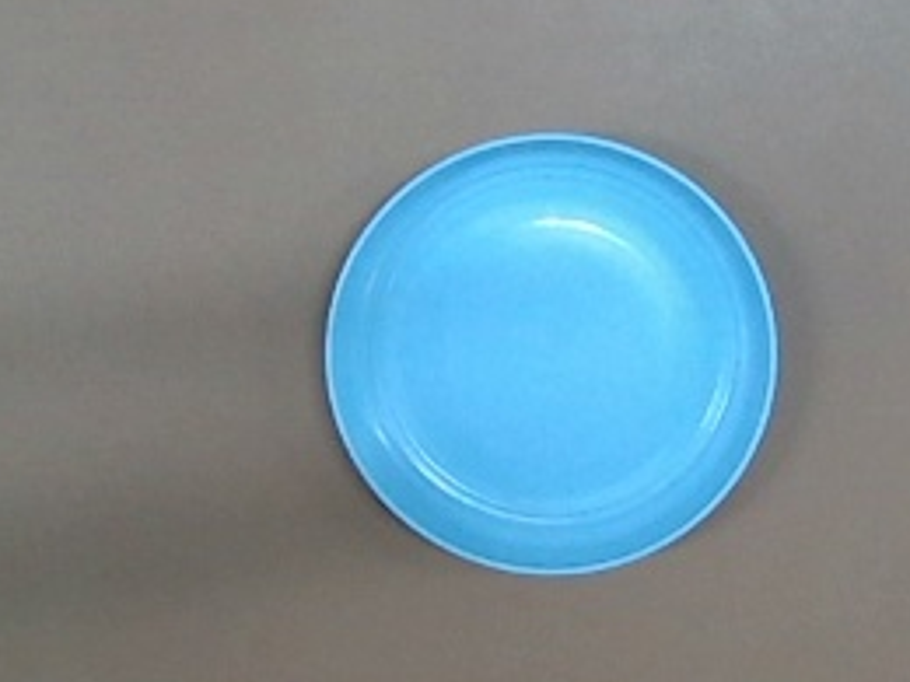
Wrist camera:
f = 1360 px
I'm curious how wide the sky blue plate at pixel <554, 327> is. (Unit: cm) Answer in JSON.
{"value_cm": 19.7}

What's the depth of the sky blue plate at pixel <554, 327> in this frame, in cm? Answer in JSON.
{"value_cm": 61.3}

